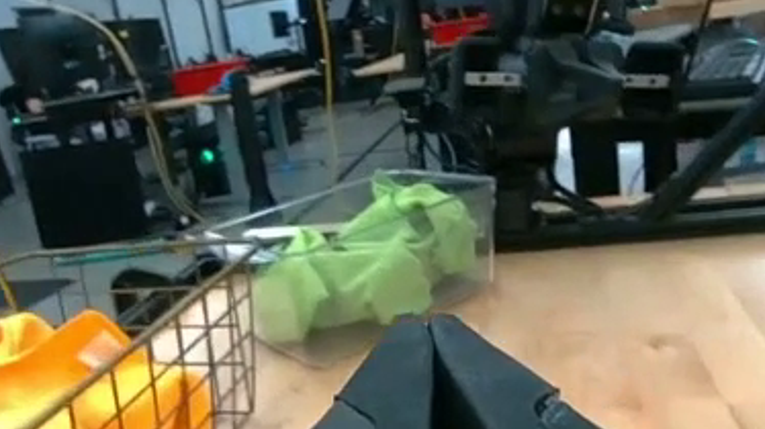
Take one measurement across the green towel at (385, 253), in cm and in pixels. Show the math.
True size ~ 21.0 cm
Endpoints: (262, 335), (462, 204)
Apparent size = sqrt((462 - 262)**2 + (335 - 204)**2) = 239 px
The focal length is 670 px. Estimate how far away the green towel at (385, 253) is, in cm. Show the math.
Depth = focal length * true size / apparent size = 670 * 21.0 / 239 = 58.9 cm
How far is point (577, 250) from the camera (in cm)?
69.6
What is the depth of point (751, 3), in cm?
196.7
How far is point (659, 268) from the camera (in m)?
0.613
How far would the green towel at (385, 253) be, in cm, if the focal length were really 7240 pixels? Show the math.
Depth = focal length * true size / apparent size = 7240 * 21.0 / 239 = 636.2 cm
